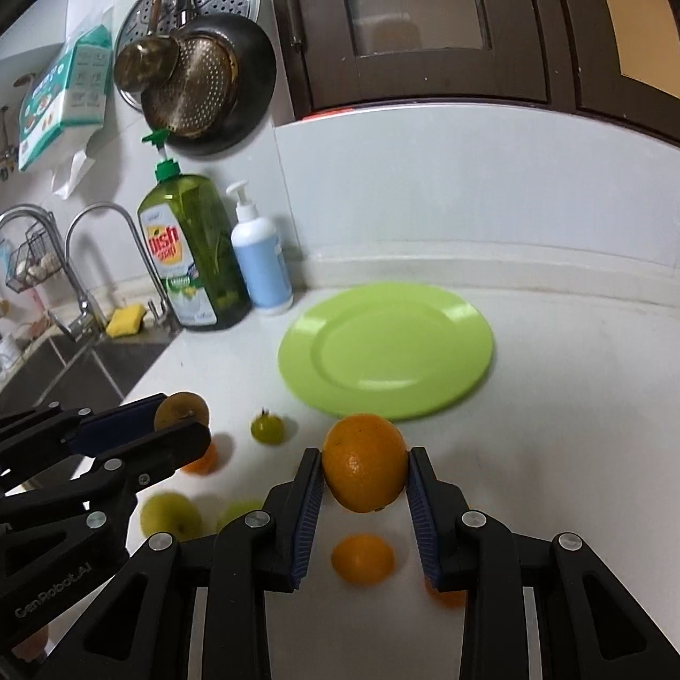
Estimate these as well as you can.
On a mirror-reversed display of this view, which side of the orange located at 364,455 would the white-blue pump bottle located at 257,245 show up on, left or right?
right
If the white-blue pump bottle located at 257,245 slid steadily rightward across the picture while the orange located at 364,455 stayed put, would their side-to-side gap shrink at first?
yes
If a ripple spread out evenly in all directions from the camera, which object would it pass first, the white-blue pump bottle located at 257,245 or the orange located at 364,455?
the orange
